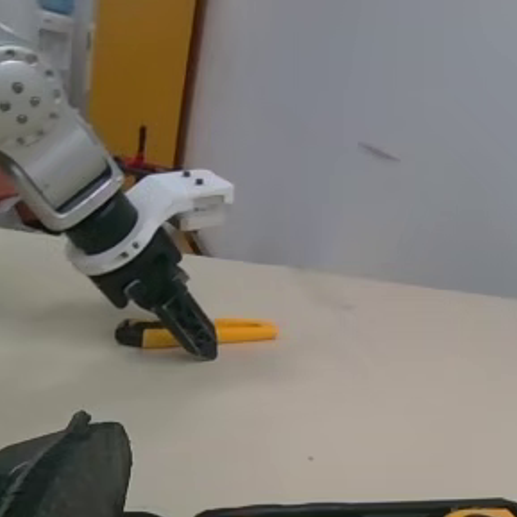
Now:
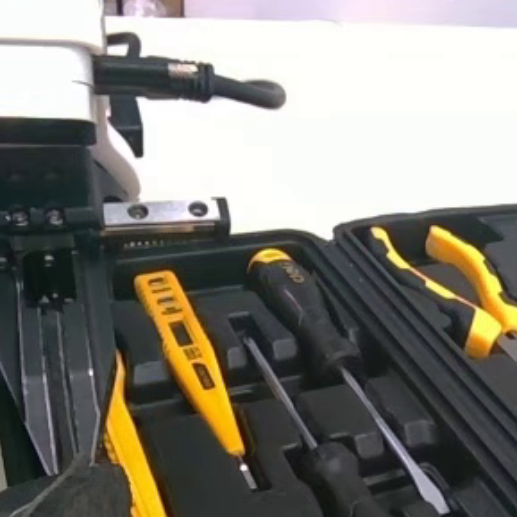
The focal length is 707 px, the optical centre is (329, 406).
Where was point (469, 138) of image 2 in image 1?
[395, 407]
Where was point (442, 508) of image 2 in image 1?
out of view
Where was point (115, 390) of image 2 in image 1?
out of view
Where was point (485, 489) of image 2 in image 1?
out of view
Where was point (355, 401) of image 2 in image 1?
out of view
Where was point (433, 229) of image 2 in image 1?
out of view
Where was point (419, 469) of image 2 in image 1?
out of view
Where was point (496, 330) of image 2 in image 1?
out of view
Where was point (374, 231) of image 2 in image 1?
out of view
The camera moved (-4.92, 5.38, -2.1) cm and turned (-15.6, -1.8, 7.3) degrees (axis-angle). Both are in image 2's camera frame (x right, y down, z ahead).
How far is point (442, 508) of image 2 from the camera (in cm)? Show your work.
Same point in image 1: out of view, so can't triangulate
Estimated depth ~ 21.5 cm
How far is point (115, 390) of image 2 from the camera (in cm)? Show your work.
Same point in image 1: out of view, so can't triangulate
Estimated depth ~ 22.5 cm
